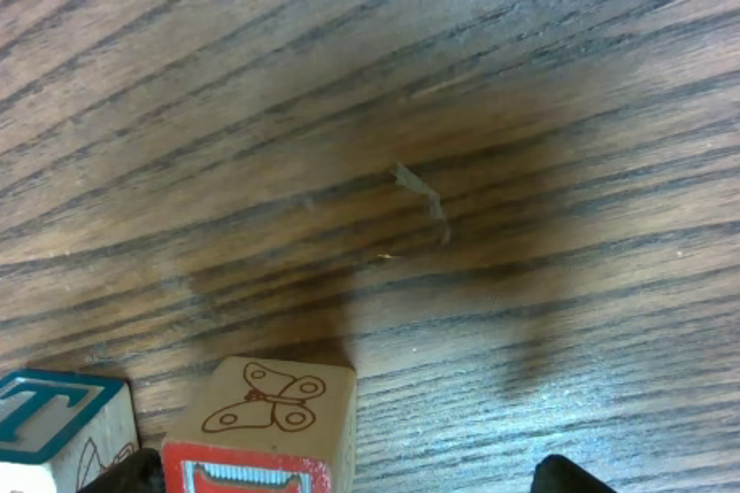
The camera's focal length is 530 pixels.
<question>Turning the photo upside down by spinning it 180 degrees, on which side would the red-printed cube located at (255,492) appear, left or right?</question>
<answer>right</answer>
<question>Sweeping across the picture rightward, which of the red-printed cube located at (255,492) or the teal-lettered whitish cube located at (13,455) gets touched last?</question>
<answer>the red-printed cube</answer>
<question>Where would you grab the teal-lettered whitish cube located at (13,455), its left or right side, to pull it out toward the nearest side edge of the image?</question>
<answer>left</answer>
